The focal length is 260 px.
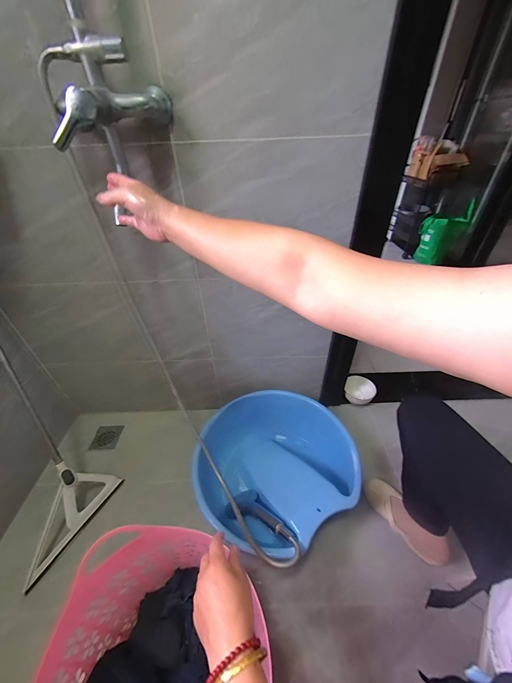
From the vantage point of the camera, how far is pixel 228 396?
1077 mm

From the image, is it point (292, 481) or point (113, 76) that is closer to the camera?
point (113, 76)

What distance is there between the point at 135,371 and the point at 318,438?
713 mm

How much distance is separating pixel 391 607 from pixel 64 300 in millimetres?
1183

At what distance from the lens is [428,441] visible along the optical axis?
55.6 cm

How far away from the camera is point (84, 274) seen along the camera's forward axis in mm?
725

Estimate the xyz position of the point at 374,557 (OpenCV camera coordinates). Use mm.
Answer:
(323, 587, 708)

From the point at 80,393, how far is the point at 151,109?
3.157 feet

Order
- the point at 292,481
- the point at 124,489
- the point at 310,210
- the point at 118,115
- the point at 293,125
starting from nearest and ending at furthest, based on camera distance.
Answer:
the point at 118,115 → the point at 293,125 → the point at 310,210 → the point at 292,481 → the point at 124,489

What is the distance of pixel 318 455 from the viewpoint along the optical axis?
0.924 m

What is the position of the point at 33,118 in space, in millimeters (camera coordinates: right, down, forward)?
(-448, -448, 524)

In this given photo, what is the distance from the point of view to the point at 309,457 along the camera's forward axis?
92.1 cm

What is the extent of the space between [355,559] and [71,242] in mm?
1127

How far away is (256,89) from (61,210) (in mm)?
506

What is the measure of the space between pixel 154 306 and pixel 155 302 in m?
0.013

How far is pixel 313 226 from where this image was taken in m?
0.656

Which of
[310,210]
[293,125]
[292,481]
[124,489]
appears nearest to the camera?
[293,125]

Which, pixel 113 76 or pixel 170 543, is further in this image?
pixel 170 543

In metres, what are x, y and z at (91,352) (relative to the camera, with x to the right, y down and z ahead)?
(-0.547, 0.037, 0.867)

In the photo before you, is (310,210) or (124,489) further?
(124,489)

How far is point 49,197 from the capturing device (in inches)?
23.49

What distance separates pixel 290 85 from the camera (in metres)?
0.464

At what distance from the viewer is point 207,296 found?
77.2 cm
